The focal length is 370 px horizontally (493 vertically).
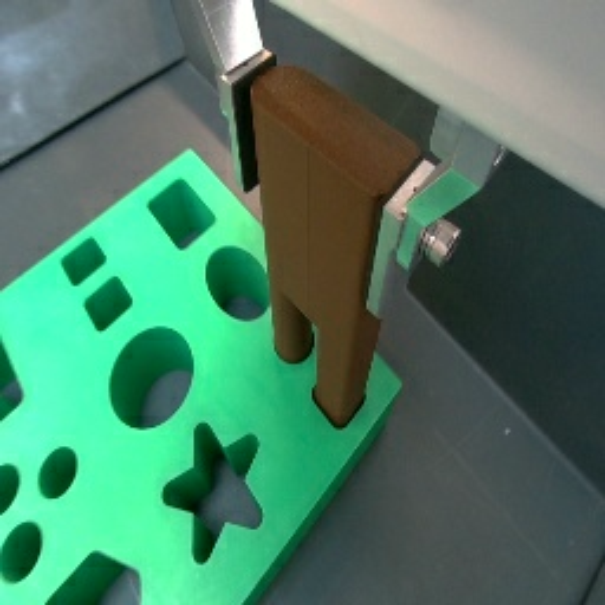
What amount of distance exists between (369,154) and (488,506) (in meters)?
0.221

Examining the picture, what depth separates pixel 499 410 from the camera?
0.275 meters

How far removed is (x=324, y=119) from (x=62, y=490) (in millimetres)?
231

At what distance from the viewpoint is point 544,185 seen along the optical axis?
0.203 metres

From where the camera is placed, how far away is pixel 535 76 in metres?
0.062

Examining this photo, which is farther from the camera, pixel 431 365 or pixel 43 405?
pixel 431 365

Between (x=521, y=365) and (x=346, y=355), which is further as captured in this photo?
(x=521, y=365)

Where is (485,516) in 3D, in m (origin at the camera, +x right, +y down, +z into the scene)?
(0.127, 0.108, 0.245)

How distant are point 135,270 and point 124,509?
0.408 feet

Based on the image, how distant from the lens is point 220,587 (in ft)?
0.613

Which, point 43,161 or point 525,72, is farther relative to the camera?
point 43,161

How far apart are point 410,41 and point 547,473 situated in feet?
0.888

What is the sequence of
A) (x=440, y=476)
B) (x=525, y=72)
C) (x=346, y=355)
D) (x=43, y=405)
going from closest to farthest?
(x=525, y=72)
(x=346, y=355)
(x=43, y=405)
(x=440, y=476)

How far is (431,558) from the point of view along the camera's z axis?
23.5cm

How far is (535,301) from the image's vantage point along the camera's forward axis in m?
0.237

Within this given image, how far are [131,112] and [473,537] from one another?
45.0cm

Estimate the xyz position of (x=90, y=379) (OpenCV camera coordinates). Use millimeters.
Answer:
(-131, 37, 233)

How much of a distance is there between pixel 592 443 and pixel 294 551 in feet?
0.671

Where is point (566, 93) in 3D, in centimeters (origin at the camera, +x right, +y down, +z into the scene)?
(4.4, -2.6, 6.0)

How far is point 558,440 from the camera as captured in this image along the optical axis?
0.260 m

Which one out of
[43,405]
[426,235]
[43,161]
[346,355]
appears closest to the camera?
[426,235]

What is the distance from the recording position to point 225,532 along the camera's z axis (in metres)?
0.197

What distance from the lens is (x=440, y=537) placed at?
240 mm
